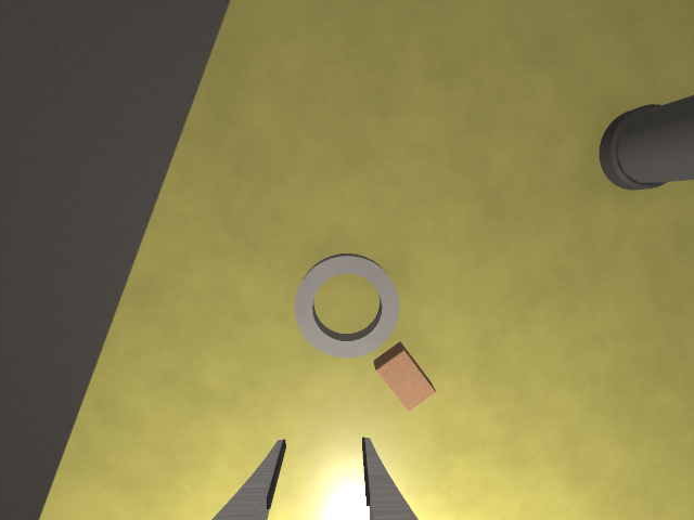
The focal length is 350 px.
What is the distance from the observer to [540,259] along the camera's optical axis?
399 mm

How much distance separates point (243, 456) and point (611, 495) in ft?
1.576

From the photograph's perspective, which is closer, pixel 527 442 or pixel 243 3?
pixel 243 3

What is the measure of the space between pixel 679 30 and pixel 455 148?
0.908 ft

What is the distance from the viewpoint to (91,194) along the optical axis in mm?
1268

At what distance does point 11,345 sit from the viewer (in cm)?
133.6

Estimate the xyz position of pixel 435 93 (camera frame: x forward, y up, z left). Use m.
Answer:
(0.372, 0.180, -0.097)

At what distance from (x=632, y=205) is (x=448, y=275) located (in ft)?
0.758

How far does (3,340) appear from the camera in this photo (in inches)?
52.49

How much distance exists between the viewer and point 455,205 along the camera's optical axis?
1.275ft

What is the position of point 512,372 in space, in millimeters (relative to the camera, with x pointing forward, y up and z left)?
(418, -138, -205)

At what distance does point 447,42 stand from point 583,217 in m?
0.250

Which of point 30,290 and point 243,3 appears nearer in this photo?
point 243,3

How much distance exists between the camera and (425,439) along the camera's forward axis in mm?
427

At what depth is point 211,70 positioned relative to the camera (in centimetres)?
36.4

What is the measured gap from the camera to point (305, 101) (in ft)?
1.214

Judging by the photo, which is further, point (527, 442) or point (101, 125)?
point (101, 125)

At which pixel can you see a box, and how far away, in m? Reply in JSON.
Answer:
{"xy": [403, 376], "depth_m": 0.388}
